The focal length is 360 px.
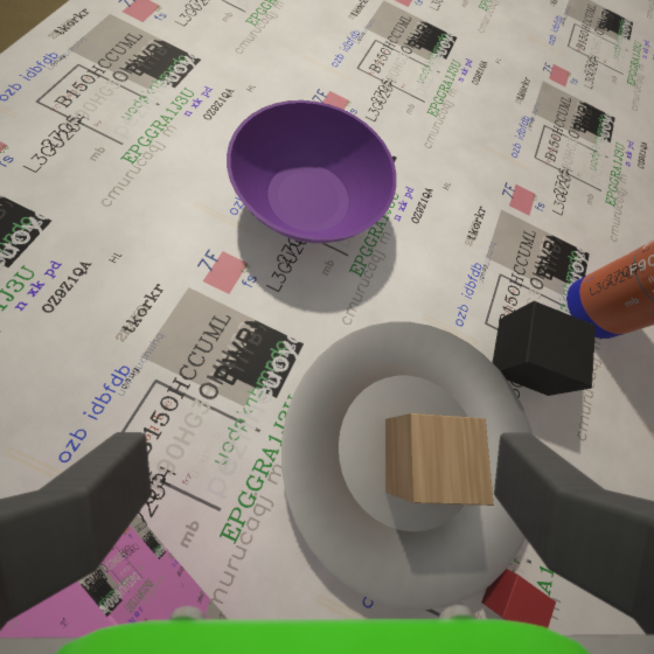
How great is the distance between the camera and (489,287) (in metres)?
0.320

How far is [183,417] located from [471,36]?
1.737ft

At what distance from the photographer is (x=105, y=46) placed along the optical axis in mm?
332

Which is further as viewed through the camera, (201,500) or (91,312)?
(91,312)

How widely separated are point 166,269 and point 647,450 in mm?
418

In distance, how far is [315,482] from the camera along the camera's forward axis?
234 millimetres

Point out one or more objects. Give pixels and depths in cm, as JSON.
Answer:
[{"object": "cube", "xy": [438, 459], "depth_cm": 21.0}, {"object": "bowl", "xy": [311, 171], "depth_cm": 32.2}, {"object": "plate", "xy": [353, 466], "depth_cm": 24.8}, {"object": "block", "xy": [519, 600], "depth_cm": 22.1}]

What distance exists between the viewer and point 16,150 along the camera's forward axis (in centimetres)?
28.4

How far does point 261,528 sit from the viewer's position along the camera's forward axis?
23.0cm

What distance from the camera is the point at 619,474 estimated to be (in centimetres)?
28.4

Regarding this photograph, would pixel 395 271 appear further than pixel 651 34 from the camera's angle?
No

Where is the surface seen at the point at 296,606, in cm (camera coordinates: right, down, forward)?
(-1.9, 17.3, 22.0)

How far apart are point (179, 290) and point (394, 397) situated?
182mm

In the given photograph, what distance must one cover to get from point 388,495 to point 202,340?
0.172 m

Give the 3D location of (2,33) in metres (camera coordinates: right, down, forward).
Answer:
(-1.158, -1.049, 1.269)

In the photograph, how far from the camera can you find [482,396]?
0.274 m

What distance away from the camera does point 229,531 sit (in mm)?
227

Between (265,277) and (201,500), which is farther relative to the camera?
(265,277)
